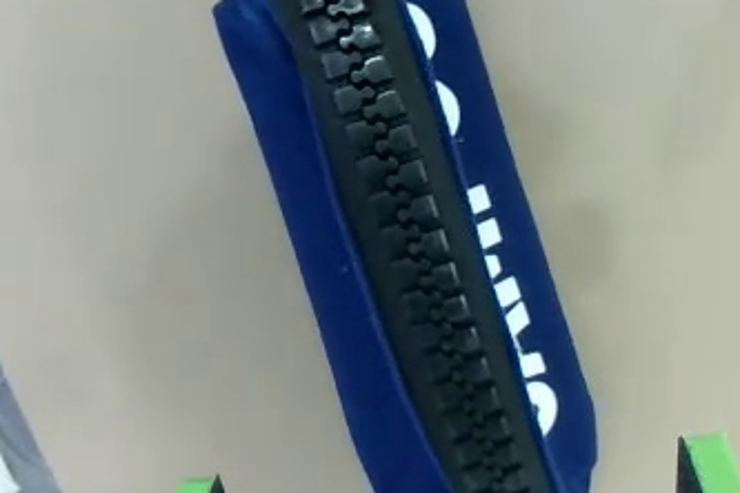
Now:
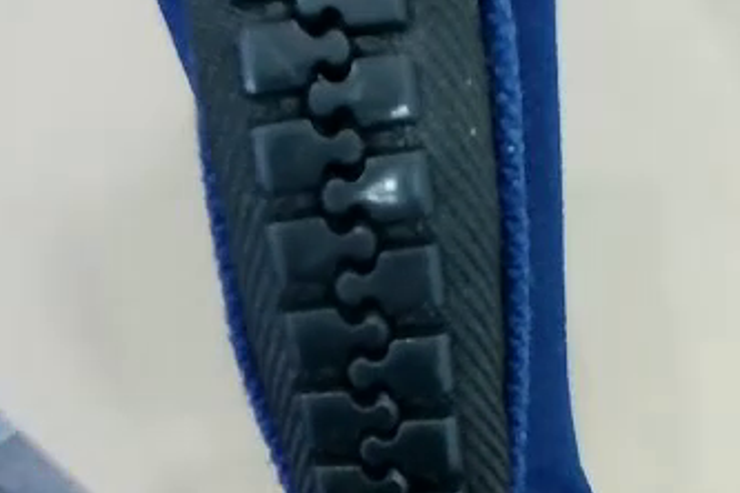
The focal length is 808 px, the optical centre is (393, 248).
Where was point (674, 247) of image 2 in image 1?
hidden
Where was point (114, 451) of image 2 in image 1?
[107, 464]
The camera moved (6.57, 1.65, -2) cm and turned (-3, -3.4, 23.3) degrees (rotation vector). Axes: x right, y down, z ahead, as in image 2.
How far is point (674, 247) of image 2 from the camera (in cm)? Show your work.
Same point in image 1: hidden, so can't triangulate
Estimated depth: about 31.3 cm
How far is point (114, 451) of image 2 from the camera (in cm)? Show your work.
Same point in image 1: (107, 464)
Lens distortion: too large to triangulate
Estimated depth: about 33.3 cm
